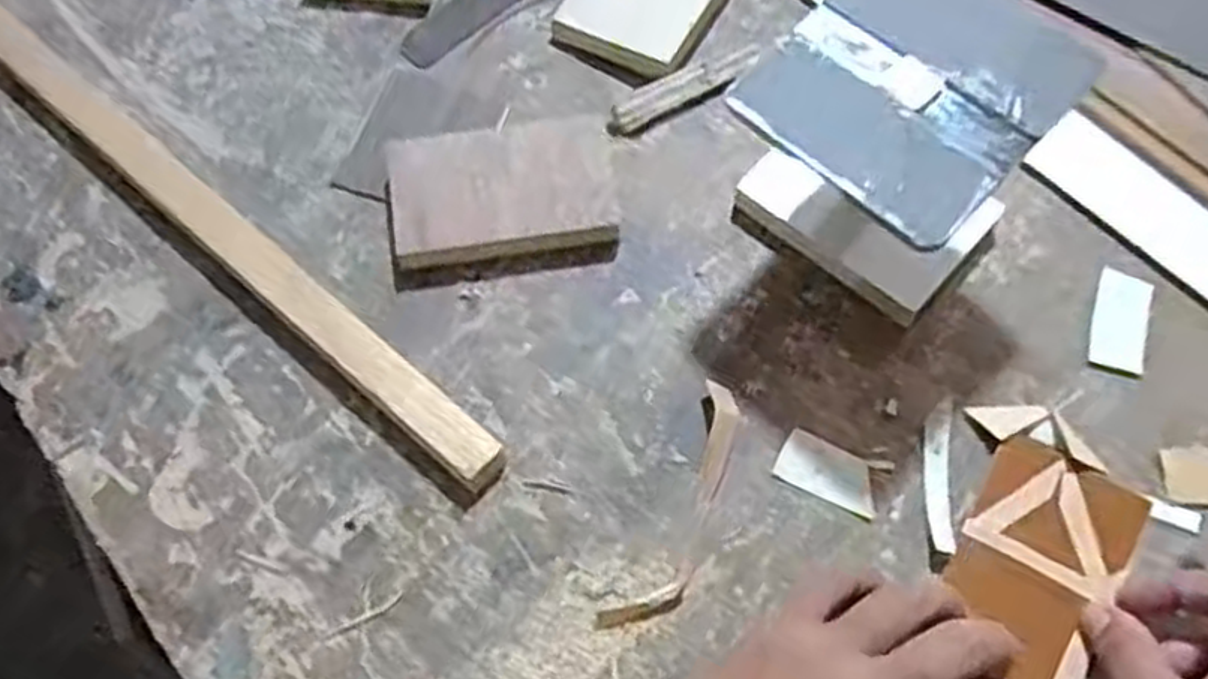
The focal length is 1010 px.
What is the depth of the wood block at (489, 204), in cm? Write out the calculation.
Endpoints: (389, 208), (616, 177)
Real span ≈ 10.9 cm
Span in the image = √((616 - 389)² + (208 - 177)²) = 229 px
Depth = focal length × real span / span in the image = 1010 × 10.9 / 229 = 48.1 cm
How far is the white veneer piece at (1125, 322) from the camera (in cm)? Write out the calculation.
Endpoints: (1124, 272), (1111, 372)
Real span ≈ 4.5 cm
Span in the image = √((1124 - 1111)² + (372 - 272)²) = 101 px
Depth = focal length × real span / span in the image = 1010 × 4.5 / 101 = 45.0 cm
